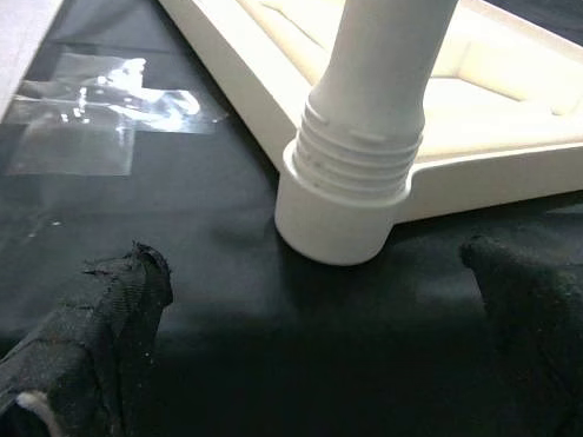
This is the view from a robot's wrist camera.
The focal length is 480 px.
Q: Check whether the distance from the camera to the point at x=286, y=370 exceeds 100 millimeters.
Options: No | Yes
A: Yes
Q: Where along the depth axis is the point at x=165, y=92, counting from the camera?
Options: 96 millimeters | 173 millimeters | 311 millimeters
A: 311 millimeters
Q: Camera-to-point at x=65, y=255 range?
Options: 97 millimeters | 191 millimeters | 69 millimeters | 136 millimeters
A: 191 millimeters
Q: From the camera, how far is the point at x=365, y=410?
Options: 212 millimeters | 125 millimeters
A: 212 millimeters
Q: Estimate the distance from the camera to the point at x=7, y=302.
Options: 170 millimeters | 288 millimeters | 100 millimeters
A: 170 millimeters
Q: Tell me the distance from the camera to the point at x=411, y=345.
Options: 73 millimeters | 120 millimeters | 196 millimeters | 45 millimeters
A: 196 millimeters
